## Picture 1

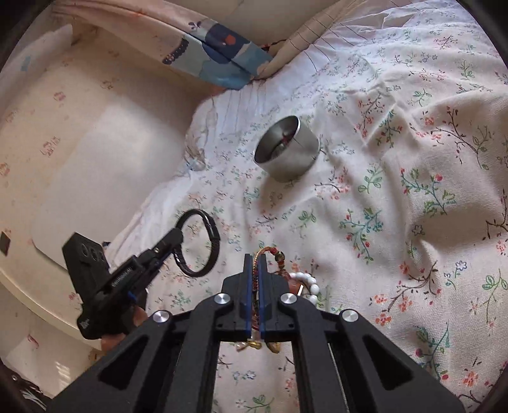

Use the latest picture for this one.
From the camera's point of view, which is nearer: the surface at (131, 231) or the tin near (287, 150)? The tin near (287, 150).
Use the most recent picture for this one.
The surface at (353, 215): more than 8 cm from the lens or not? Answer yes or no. Yes.
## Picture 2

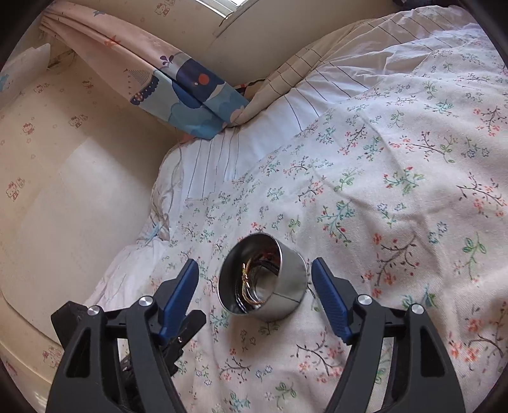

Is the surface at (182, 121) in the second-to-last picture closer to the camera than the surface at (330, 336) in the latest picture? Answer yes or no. No.
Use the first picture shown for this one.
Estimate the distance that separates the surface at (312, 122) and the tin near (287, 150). 10.4 cm.
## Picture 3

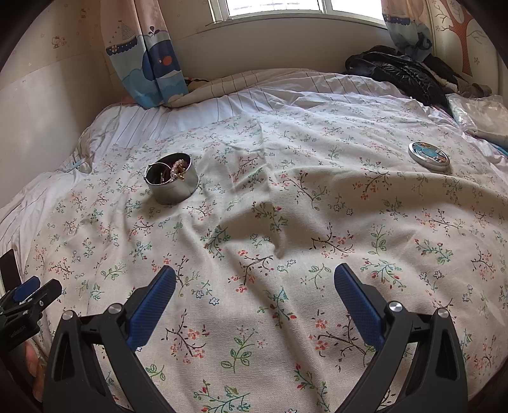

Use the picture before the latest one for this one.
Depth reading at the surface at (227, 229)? 40.7 cm.
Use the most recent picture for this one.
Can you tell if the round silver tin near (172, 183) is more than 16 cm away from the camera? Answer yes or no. Yes.
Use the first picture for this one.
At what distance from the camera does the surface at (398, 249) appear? 11.9 cm.
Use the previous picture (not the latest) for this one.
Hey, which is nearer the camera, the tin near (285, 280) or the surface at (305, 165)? The tin near (285, 280).
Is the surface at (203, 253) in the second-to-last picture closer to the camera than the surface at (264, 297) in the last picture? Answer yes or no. No.
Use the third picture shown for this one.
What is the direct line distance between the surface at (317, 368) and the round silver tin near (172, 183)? 32.3 cm.
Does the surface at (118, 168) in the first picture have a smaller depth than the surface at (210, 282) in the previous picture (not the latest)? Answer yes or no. No.
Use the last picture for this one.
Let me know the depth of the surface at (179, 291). 19.5 cm.
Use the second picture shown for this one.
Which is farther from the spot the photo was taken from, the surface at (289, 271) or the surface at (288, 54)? The surface at (288, 54).
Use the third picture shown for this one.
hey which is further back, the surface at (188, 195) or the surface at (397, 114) The surface at (397, 114).
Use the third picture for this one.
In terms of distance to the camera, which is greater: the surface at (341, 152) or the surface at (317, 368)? The surface at (341, 152).
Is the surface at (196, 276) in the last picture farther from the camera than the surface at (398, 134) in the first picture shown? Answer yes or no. Yes.
